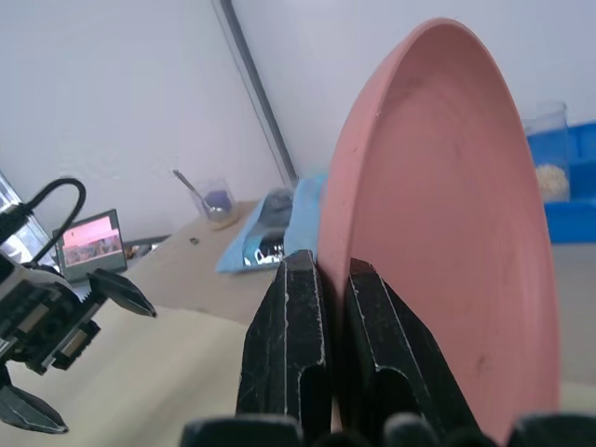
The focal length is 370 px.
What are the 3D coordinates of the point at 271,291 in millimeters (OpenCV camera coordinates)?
(-4, 13, 74)

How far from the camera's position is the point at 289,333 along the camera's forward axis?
6.2 cm

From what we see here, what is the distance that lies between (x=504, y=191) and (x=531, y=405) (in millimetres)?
105

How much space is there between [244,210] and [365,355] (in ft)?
2.581

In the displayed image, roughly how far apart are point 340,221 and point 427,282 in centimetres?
8.4

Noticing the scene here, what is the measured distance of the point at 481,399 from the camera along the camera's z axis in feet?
0.528

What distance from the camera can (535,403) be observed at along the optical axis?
0.175 m

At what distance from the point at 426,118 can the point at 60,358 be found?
10.83 inches

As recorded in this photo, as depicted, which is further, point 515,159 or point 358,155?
point 515,159

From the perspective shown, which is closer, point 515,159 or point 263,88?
point 515,159

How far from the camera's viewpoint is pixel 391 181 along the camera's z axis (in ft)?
0.434

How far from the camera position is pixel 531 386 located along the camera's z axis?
17.9 centimetres

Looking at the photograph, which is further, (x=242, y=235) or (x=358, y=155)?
(x=242, y=235)

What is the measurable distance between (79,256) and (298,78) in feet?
2.662

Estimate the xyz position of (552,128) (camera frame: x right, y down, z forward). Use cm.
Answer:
(29.9, -11.0, 41.5)

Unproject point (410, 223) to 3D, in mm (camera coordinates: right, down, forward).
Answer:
(45, 0, 138)

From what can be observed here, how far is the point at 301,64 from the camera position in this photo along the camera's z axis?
33.28 inches

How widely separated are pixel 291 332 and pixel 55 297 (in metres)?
0.264

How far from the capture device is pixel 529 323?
0.190m

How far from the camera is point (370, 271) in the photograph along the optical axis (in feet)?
0.256

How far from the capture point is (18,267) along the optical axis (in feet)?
0.847

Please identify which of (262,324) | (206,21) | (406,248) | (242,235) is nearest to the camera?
(262,324)

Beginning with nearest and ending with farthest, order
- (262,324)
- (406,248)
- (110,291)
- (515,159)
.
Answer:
(262,324) < (406,248) < (515,159) < (110,291)
